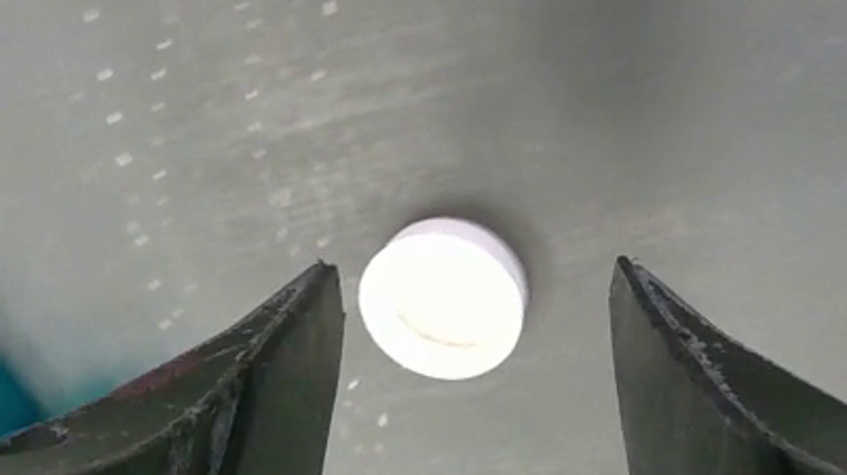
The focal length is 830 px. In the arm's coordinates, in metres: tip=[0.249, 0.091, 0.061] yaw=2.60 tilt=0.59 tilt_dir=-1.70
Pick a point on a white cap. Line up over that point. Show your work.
White cap: at (444, 288)
Going straight down, the gripper lands at: (536, 182)
Offset right in the picture ~ -0.021 m
Offset up in the picture ~ -0.029 m
Picture right, in the arm's axes = (cos(yaw), sin(yaw)) = (cos(2.60), sin(2.60)) = (-0.857, 0.516)
Picture up, in the arm's axes = (-sin(yaw), cos(yaw)) = (-0.516, -0.857)
Move = offset right * picture right + offset up * picture up = -0.021 * (-0.857, 0.516) + (-0.029) * (-0.516, -0.857) = (0.033, 0.014) m
Goal = tip + move = (0.249, 0.091) + (0.033, 0.014) = (0.282, 0.105) m
Distance to move = sqrt(0.033**2 + 0.014**2) = 0.036 m
Already lined up (within 0.02 m)? 0.036 >= 0.02, so no
